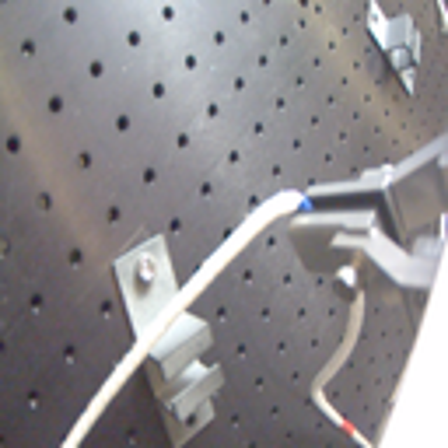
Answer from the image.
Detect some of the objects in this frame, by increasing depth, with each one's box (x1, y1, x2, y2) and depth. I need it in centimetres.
silver metal bracket: [116, 234, 224, 448]; 18.1 cm
silver metal bracket: [368, 0, 424, 94]; 29.8 cm

